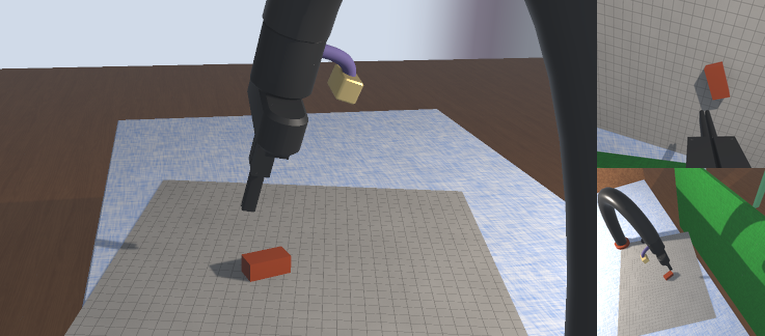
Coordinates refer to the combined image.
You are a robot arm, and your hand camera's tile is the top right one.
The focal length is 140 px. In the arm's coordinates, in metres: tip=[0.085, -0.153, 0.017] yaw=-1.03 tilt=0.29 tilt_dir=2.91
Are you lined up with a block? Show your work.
Block: pixel (717, 81)
Spot straight below the gripper: (709, 88)
Gap right in the picture ≈ 0.011 m
Gap up in the picture ≈ 0.022 m
Picture right, in the arm's axes = (cos(yaw), sin(yaw)) = (cos(-1.03), sin(-1.03)) = (0.515, -0.857)
Picture up, in the arm's axes = (-sin(yaw), cos(yaw)) = (0.857, 0.515)
Move = gap right × picture right + gap up × picture up = 0.011 × (0.515, -0.857) + 0.022 × (0.857, 0.515) = (0.025, 0.002) m
Target = tip + move = (0.085, -0.153) + (0.025, 0.002) = (0.110, -0.151) m
Distance to move = √(0.025² + 0.002²) = 0.025 m
Lined up (within 0.02 m)? 0.025 ≥ 0.02, so no
